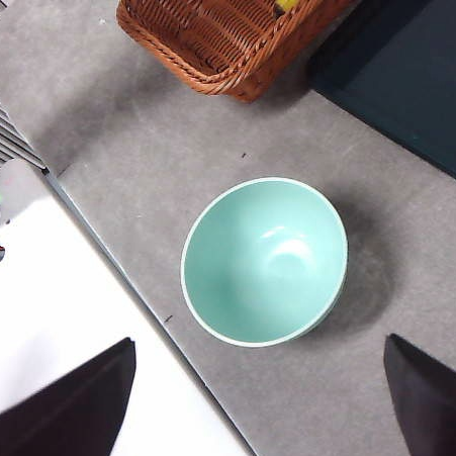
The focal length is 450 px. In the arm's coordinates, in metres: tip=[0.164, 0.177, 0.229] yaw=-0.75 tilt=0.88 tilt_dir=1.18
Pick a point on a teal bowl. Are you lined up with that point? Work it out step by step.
Teal bowl: pixel (266, 252)
Spot straight below the gripper: (383, 413)
Offset right in the image ≈ -0.077 m
Offset up in the image ≈ 0.121 m
Image right, in the arm's axes = (cos(yaw), sin(yaw)) = (cos(-0.75), sin(-0.75)) = (0.732, -0.682)
Image up, in the arm's axes = (-sin(yaw), cos(yaw)) = (0.682, 0.732)
Move = offset right · image right + offset up · image up = -0.077 · (0.732, -0.682) + 0.121 · (0.682, 0.732) = (0.026, 0.141) m
Target = tip + move = (0.164, 0.177) + (0.026, 0.141) = (0.190, 0.318) m
Length of the move = √(0.026² + 0.141²) = 0.143 m
Lined up (within 0.02 m)? 0.143 ≥ 0.02, so no
